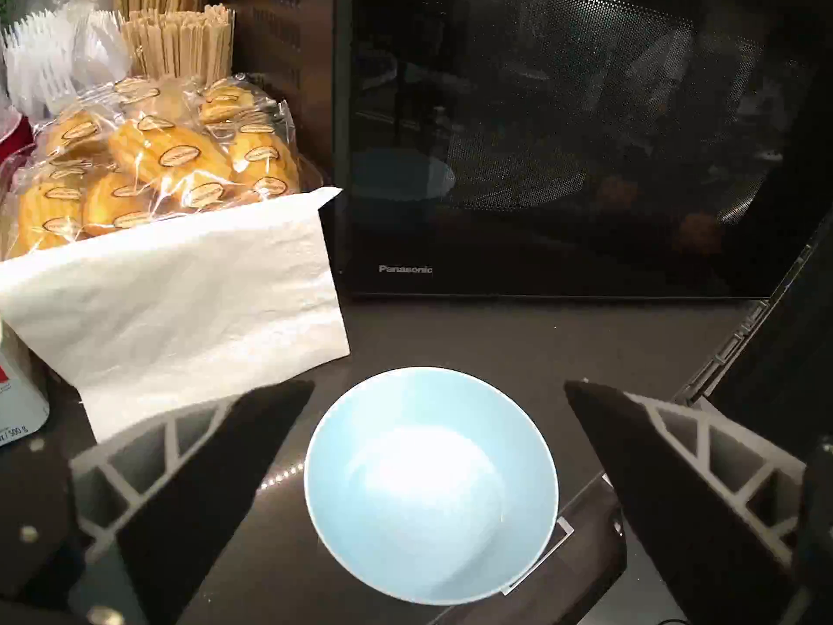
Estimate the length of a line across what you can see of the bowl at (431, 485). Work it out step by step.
True span ≈ 11.9 cm
Edge pixels: (309, 440), (552, 532)
Span in pixels = √((552 - 309)² + (532 - 440)²) = 260 px
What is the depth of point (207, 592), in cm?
17.2
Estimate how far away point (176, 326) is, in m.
0.220
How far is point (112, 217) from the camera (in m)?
0.218
